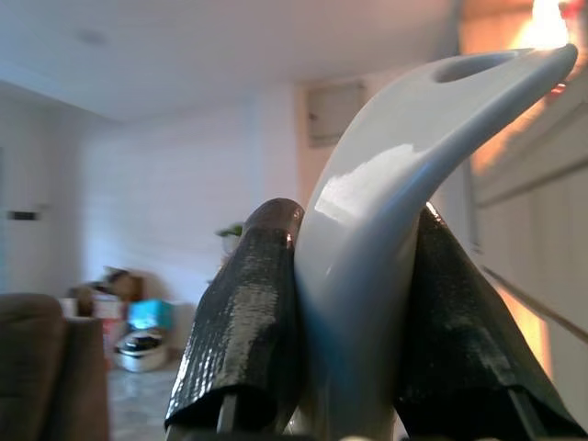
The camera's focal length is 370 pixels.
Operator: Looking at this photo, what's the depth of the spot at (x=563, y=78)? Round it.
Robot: 0.06 meters.
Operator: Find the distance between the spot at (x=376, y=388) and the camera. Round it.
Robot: 0.06 meters.
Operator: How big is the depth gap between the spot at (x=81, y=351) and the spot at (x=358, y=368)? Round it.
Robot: 0.82 meters.
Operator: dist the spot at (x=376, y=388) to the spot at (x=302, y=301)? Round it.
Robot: 0.02 meters.
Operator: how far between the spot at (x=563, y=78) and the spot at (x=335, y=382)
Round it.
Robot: 0.06 meters.
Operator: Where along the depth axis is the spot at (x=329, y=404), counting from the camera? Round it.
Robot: 0.06 meters.
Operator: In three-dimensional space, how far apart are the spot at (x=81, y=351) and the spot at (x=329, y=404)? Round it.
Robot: 1.01 meters.
